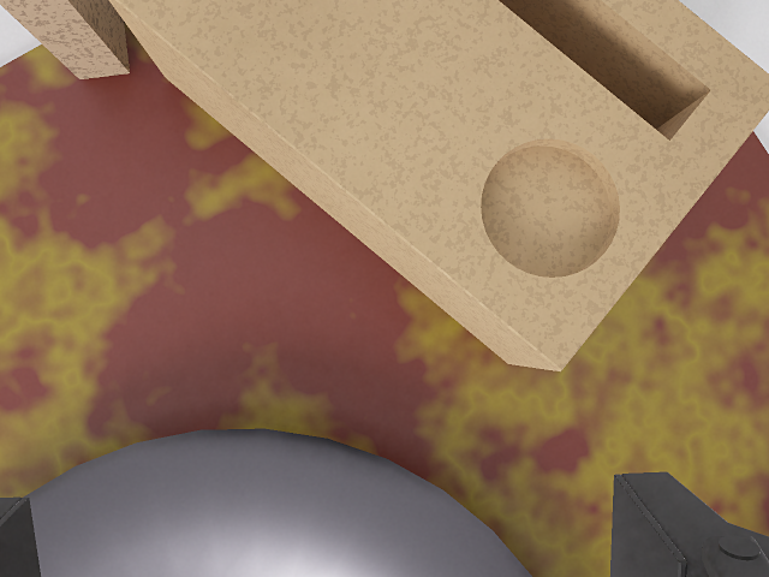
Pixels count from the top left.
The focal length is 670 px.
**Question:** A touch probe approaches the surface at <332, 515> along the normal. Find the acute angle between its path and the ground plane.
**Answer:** 80 degrees

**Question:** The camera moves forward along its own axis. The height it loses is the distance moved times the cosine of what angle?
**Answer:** 5 degrees

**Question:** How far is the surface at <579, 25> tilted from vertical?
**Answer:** 0 degrees

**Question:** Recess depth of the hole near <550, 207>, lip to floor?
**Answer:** 0.6 cm

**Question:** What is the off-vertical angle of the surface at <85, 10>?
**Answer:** 0 degrees

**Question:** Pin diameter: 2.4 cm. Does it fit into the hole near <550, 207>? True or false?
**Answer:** True

